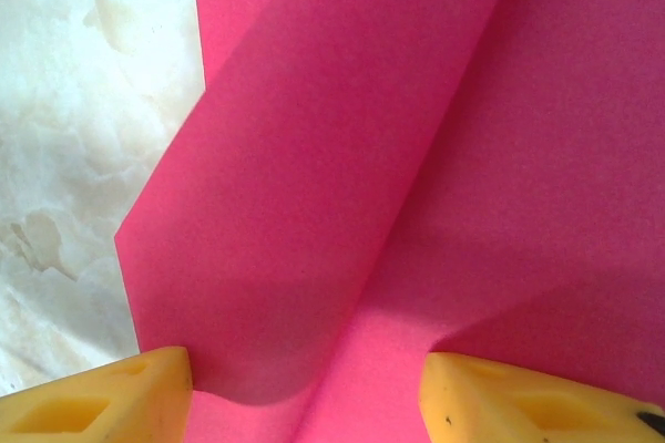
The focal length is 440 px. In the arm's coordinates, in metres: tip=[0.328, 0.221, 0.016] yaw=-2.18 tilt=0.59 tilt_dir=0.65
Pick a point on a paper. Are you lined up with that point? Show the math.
Paper: at (521, 256)
Spot straight below the gripper: (325, 355)
Offset right in the picture ≈ 0.037 m
Offset up in the picture ≈ 0.032 m
Picture right, in the arm's axes = (cos(yaw), sin(yaw)) = (cos(-2.18), sin(-2.18)) = (-0.572, -0.820)
Picture up, in the arm's axes = (-sin(yaw), cos(yaw)) = (0.820, -0.572)
Move = offset right × picture right + offset up × picture up = 0.037 × (-0.572, -0.820) + 0.032 × (0.820, -0.572) = (0.005, -0.049) m
Goal = tip + move = (0.328, 0.221) + (0.005, -0.049) = (0.333, 0.172) m
Length of the move = √(0.005² + (-0.049)²) = 0.049 m
Lined up (within 0.02 m)? 0.049 ≥ 0.02, so no
